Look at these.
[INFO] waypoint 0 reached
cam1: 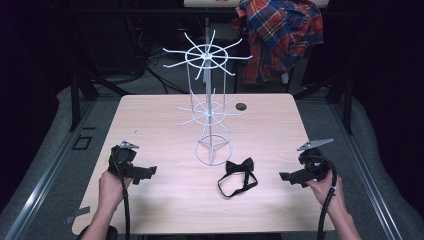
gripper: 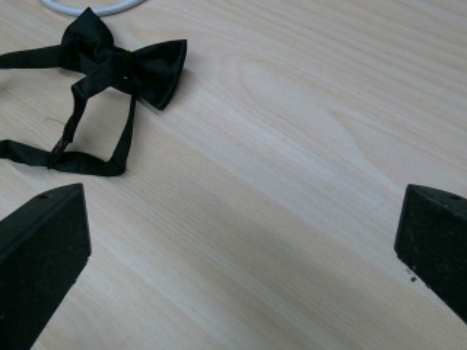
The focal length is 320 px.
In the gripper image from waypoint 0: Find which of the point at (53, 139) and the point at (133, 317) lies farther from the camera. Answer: point at (53, 139)
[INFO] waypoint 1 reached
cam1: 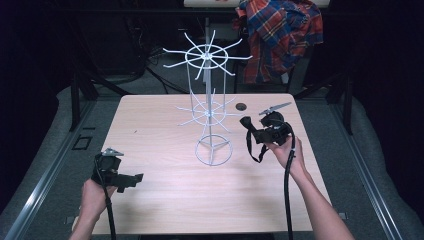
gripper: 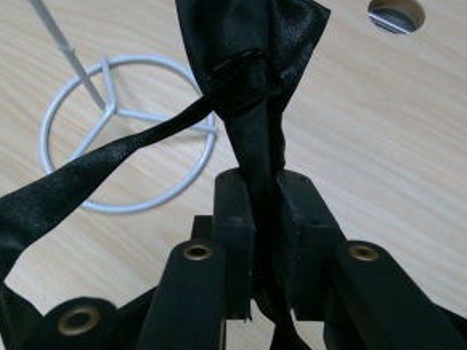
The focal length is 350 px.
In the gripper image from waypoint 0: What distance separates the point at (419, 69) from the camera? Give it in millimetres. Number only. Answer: 211
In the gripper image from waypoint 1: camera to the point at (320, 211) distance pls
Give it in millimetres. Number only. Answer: 80
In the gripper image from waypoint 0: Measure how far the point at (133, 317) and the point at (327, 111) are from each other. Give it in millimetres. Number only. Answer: 169
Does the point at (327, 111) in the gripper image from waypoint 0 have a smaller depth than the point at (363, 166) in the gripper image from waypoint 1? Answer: yes
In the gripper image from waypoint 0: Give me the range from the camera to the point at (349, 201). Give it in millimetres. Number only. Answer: 187
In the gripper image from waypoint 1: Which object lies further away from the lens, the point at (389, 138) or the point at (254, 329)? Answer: point at (389, 138)
